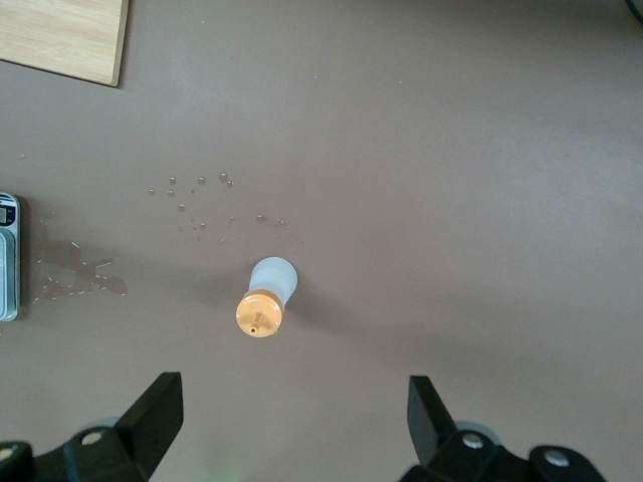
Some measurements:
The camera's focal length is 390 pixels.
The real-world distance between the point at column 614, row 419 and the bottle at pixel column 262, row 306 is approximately 61 centimetres.
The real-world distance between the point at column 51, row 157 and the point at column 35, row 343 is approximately 31 centimetres.
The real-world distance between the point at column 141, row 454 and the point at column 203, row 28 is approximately 57 centimetres.
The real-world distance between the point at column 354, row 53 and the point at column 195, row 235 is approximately 35 centimetres.
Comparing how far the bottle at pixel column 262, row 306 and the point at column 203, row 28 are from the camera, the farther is the point at column 203, row 28.
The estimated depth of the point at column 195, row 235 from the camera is 60 centimetres.
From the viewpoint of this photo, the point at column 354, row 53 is 54 centimetres away.
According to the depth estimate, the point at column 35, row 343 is 64 centimetres from the camera.
